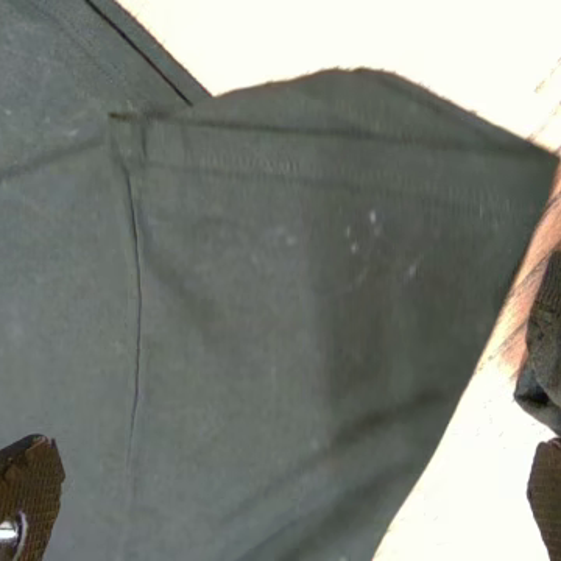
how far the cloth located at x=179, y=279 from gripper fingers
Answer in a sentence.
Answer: The cloth located at x=179, y=279 is located 14.5 centimeters from the end effector's fingertips.
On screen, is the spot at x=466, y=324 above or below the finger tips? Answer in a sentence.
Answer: The spot at x=466, y=324 appears above the finger tips in the frame.
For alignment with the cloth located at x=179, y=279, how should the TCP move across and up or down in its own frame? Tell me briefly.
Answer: You'd move 5.2 centimeters left and 2.3 centimeters down.
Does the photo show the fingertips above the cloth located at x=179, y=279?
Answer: No.
